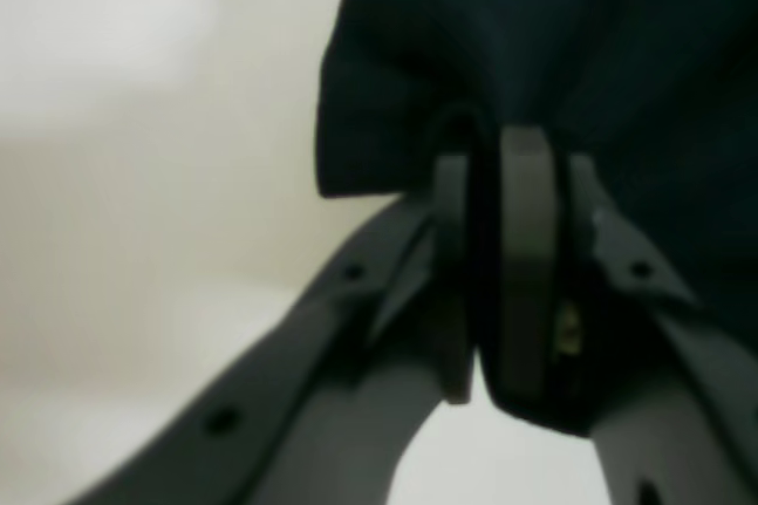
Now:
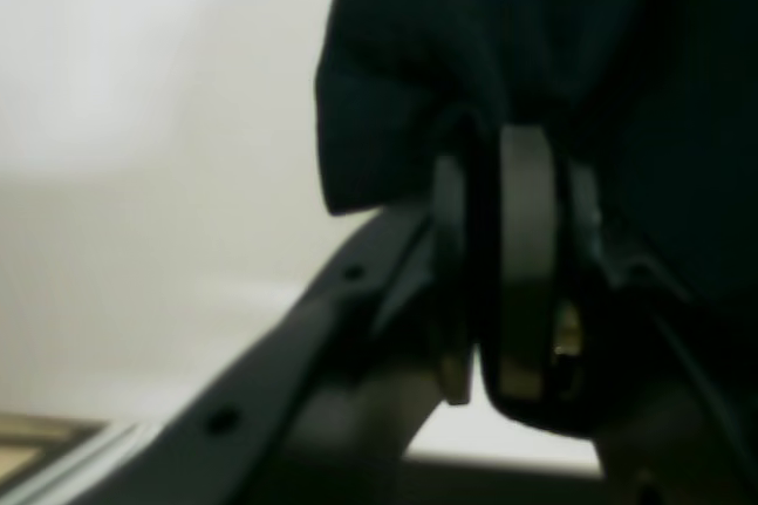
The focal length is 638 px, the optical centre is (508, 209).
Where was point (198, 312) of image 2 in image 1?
out of view
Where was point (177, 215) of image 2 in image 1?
out of view
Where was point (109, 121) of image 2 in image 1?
out of view
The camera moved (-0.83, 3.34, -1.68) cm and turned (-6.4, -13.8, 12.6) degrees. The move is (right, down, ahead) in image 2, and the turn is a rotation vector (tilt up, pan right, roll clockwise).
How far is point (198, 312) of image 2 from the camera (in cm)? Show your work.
Match in image 1: out of view, so can't triangulate
Depth ≈ 23.2 cm
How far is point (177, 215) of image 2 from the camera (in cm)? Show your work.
Match in image 1: out of view, so can't triangulate
Depth ≈ 22.8 cm
